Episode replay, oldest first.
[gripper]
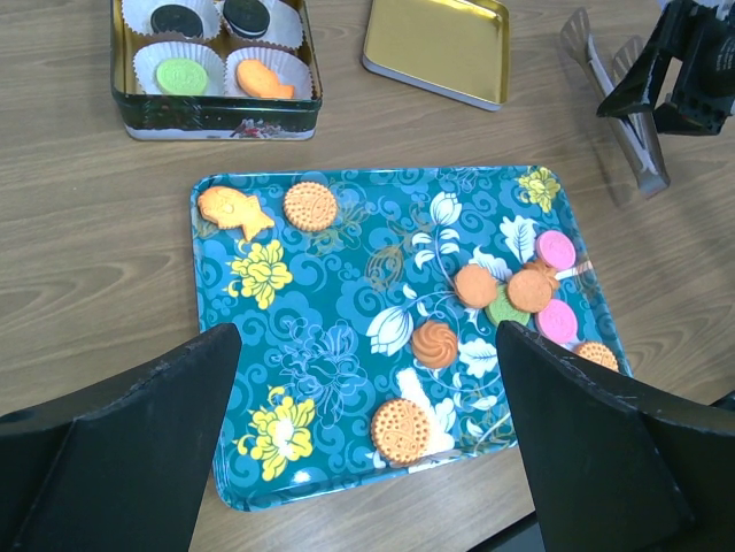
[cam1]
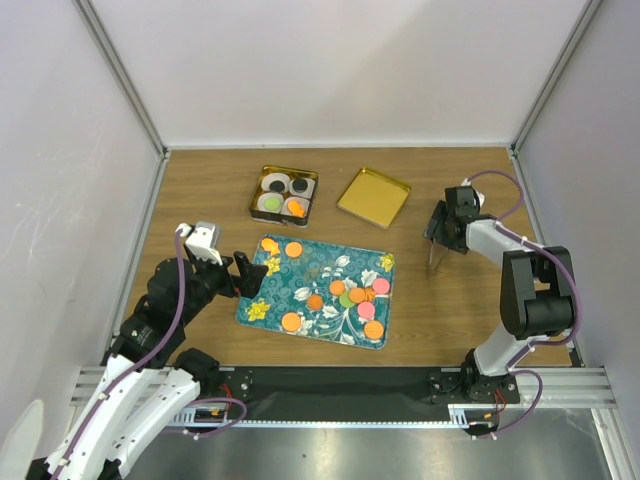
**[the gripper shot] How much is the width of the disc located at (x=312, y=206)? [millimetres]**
48 millimeters

